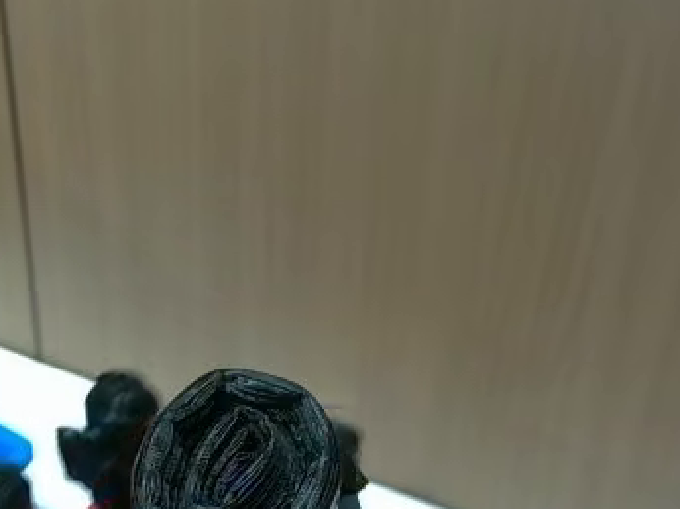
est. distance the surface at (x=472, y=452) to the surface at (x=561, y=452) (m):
0.057
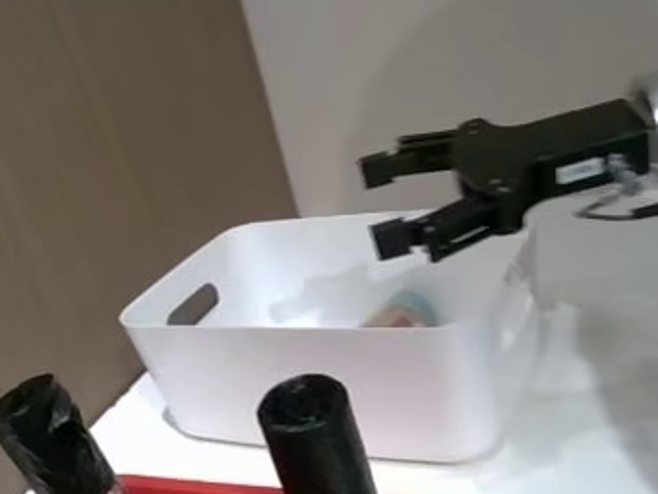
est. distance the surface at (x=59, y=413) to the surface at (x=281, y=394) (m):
0.126
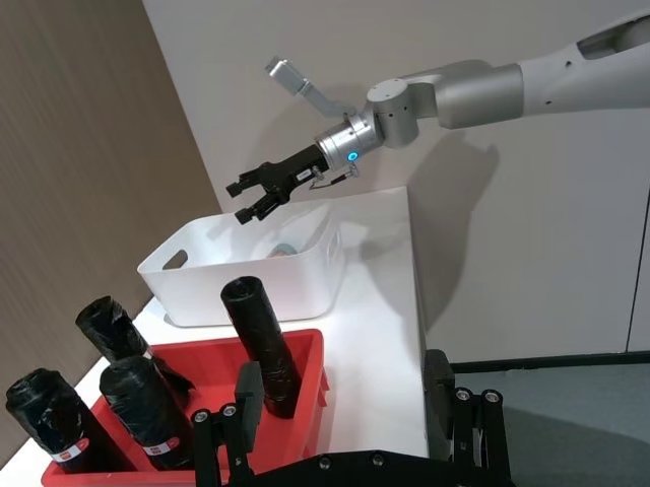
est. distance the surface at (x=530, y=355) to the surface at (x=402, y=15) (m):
1.014
